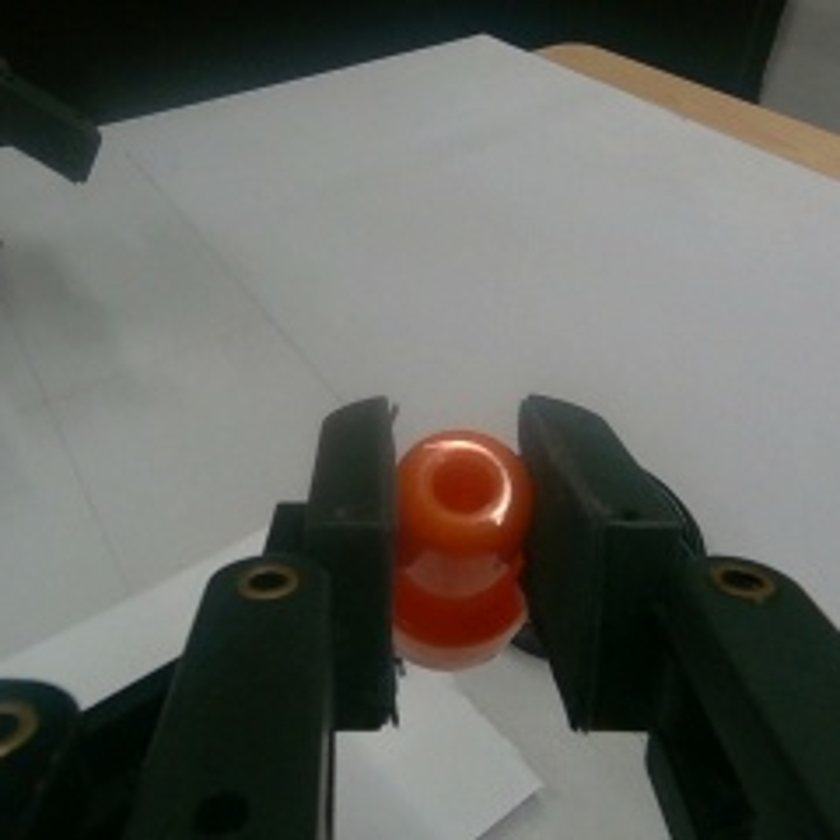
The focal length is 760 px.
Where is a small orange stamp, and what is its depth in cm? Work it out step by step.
Position in the image: (456, 554)
Opposite edges: (458, 667), (465, 432)
Size in the image = sqrt((465 - 458)^2 + (667 - 432)^2) = 235 px
True size: about 3.0 cm
Depth = focal length * true size / size in the image = 760 * 3.0 / 235 = 9.7 cm
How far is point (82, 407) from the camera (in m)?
0.279
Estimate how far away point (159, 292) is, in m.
0.333
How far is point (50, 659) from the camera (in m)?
0.203
